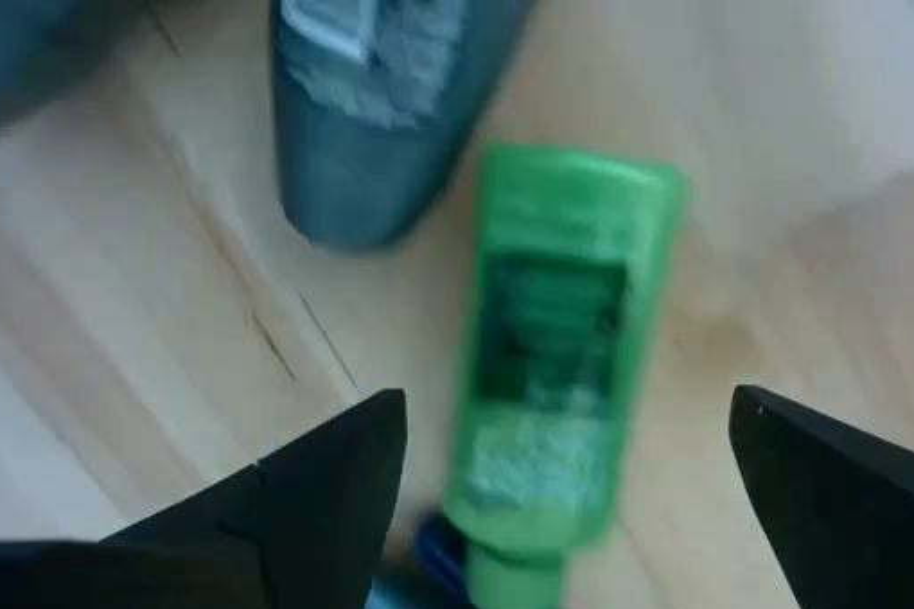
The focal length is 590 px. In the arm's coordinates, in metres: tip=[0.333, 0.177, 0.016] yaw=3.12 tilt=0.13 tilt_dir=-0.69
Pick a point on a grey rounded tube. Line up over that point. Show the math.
Grey rounded tube: at (372, 108)
Where the gripper would land: (582, 420)
Offset right in the picture: about -0.035 m
Offset up in the picture: about 0.054 m
Picture right, in the arm's axes = (cos(yaw), sin(yaw)) = (cos(3.12), sin(3.12)) = (-1.000, 0.022)
Picture up, in the arm's axes = (-sin(yaw), cos(yaw)) = (-0.022, -1.000)
Move = offset right * picture right + offset up * picture up = -0.035 * (-1.000, 0.022) + 0.054 * (-0.022, -1.000) = (0.034, -0.055) m
New position = tip + move = (0.333, 0.177) + (0.034, -0.055) = (0.367, 0.122) m
Distance to move = sqrt(0.034^2 + (-0.055)^2) = 0.065 m
Lined up before moving (within 0.02 m)? 0.065 >= 0.02, so no
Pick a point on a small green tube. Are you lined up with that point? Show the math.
Small green tube: at (557, 369)
Where the gripper would land: (582, 420)
Offset right in the picture: about -0.005 m
Offset up in the picture: about 0.010 m
Picture right, in the arm's axes = (cos(yaw), sin(yaw)) = (cos(3.12), sin(3.12)) = (-1.000, 0.022)
Picture up, in the arm's axes = (-sin(yaw), cos(yaw)) = (-0.022, -1.000)
Move = offset right * picture right + offset up * picture up = -0.005 * (-1.000, 0.022) + 0.010 * (-0.022, -1.000) = (0.005, -0.010) m
New position = tip + move = (0.333, 0.177) + (0.005, -0.010) = (0.338, 0.167) m
Distance to move = sqrt(0.005^2 + (-0.010)^2) = 0.011 m
Lined up (within 0.02 m)? 0.011 < 0.02, so yes
